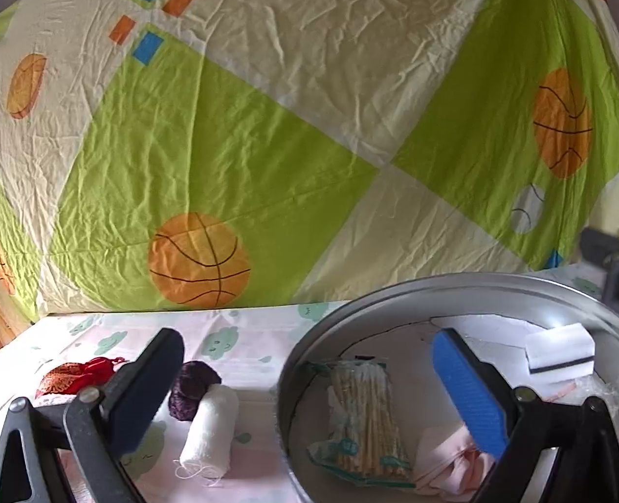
[request] Is it the case that the red pouch at (75, 371) lies farther from the camera than the white roll at (213, 424)? True or false?
[reply] true
[request] checking depth order, the pink pouch at (450, 467) or the round metal tray at (286, 381) nearer the camera?
[reply] the pink pouch
[request] Where along the depth axis is point (104, 399), counting from the camera in cm? Round it.
[reply] 6 cm
[request] What distance is point (217, 287) from the camera at in cm? Round it.
[reply] 39 cm
[request] How far back from point (357, 88) is point (275, 241) along the optical axis in cm? Round it.
[reply] 7 cm
[request] Depth to point (155, 135), please. Use cm. Round it.
[reply] 31 cm
[request] Does point (222, 293) lie farther from the camera than point (263, 94)? True or false?
[reply] true
[request] What is the Euclidean distance between the red pouch at (75, 371) and the round metal tray at (286, 381) in cm? Round it.
[reply] 27 cm
